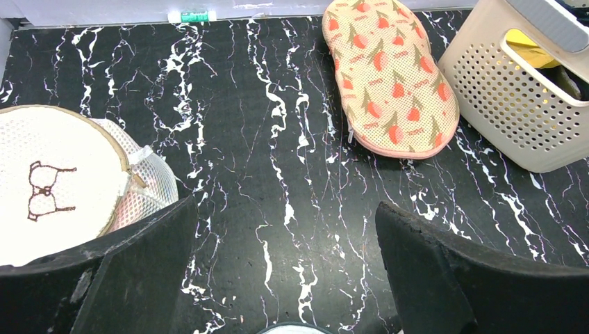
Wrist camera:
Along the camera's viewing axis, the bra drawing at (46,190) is 276 mm out.
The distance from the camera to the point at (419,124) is 408 mm.
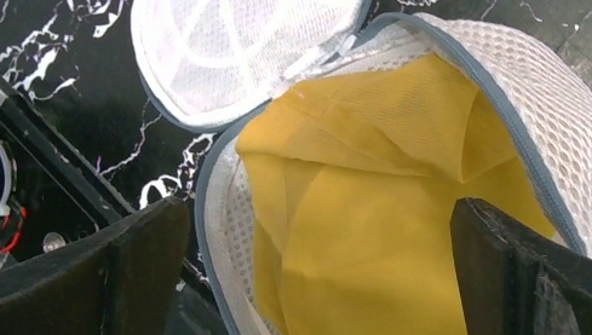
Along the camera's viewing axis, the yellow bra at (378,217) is 180 mm out.
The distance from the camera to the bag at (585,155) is 140 mm.
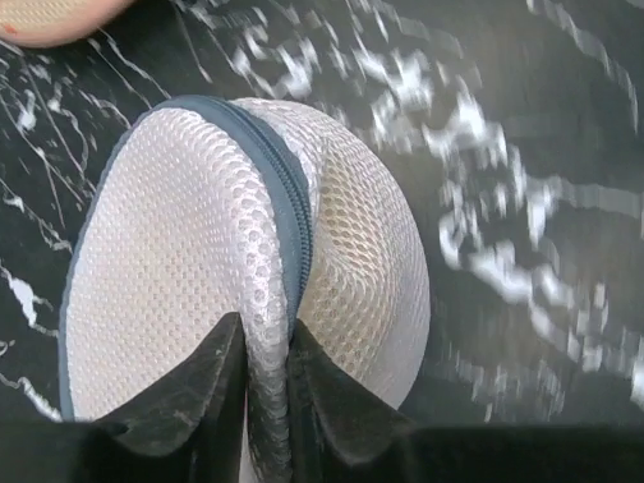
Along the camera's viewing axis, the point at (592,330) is 255 mm out.
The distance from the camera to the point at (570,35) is 254 mm.
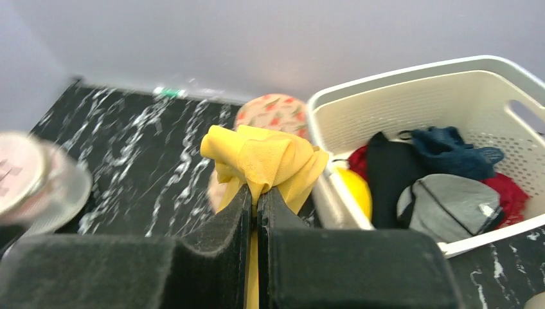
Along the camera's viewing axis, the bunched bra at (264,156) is 136 mm out.
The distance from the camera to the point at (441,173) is 462 mm.
